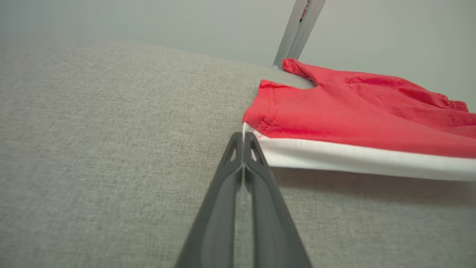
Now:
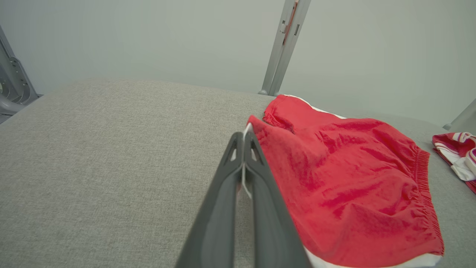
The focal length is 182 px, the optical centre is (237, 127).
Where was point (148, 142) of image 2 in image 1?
[83, 154]
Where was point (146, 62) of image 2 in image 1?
[125, 22]
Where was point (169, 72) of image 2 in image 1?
[156, 36]
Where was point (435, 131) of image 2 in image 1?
out of view
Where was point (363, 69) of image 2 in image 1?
[402, 45]
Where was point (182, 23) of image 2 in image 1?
out of view
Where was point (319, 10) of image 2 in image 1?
out of view
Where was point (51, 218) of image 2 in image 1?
out of view
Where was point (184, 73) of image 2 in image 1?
[176, 38]
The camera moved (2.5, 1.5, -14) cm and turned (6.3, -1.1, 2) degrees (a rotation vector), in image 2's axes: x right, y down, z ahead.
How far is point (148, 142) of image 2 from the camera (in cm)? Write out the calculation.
Match in image 1: (83, 154)
Lens distortion: small
With the camera's turn undone = (83, 154) rotated by (-6.3, 1.1, -2) degrees = (87, 180)
Parallax in x = 87 − 148 = -61 px
Pixels from centre = 87 − 237 = -150 px
Depth = (focal length × move right − pixels from centre × move ahead) / parallax = (182 × 2.5 − (-150) × (-14)) / (-61) = (455 − 2100) / (-61) = -1645 / (-61) = 27.0 cm
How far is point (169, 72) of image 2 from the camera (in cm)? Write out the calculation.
Match in image 1: (156, 36)
Lens distortion: small
With the camera's turn undone = (156, 36) rotated by (-6.3, 1.1, -2) degrees = (161, 63)
Parallax in y = 63 − 72 = -9 px, too small to triangulate
Depth by eye ≈ 70.8 cm
